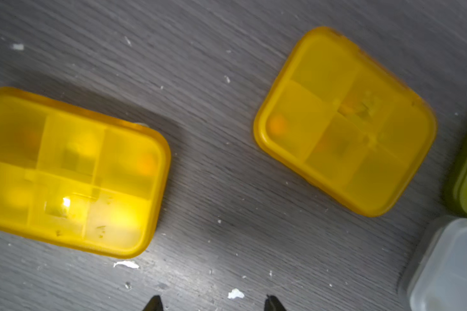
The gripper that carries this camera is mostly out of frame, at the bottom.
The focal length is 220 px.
In the wrist cam view, is the lid @ column 78, row 167 up or down from where the gripper points, and by how much? I need it in mm. Answer: Up 45 mm
Along the gripper's pointing direction, how far is the fingertip plane from the lid @ column 78, row 167? I need it in mm. Answer: Approx. 39 mm
Is the gripper currently to the right of the lid @ column 78, row 167, so that it must move left? Reply YES or NO. Answer: YES
